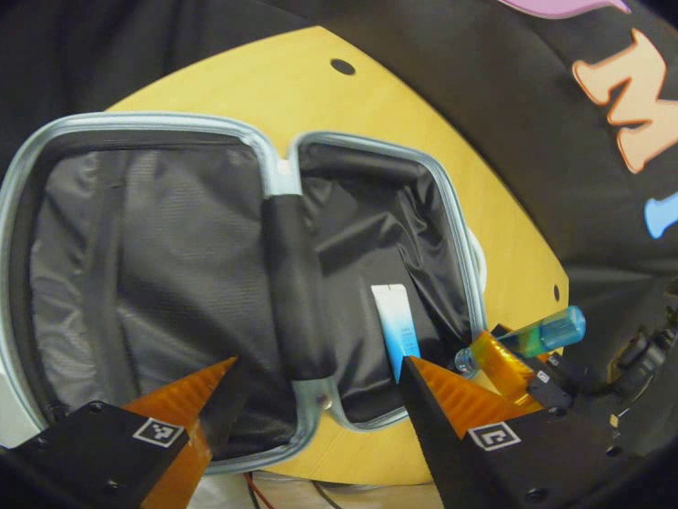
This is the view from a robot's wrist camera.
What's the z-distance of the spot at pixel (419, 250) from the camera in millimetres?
Approx. 340mm
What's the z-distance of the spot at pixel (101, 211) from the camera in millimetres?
Approx. 157mm
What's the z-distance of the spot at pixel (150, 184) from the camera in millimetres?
Approx. 179mm
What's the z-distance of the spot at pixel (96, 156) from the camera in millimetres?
Approx. 157mm
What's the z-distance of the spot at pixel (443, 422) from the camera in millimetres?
Approx. 82mm
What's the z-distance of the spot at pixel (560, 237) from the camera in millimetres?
Approx. 652mm
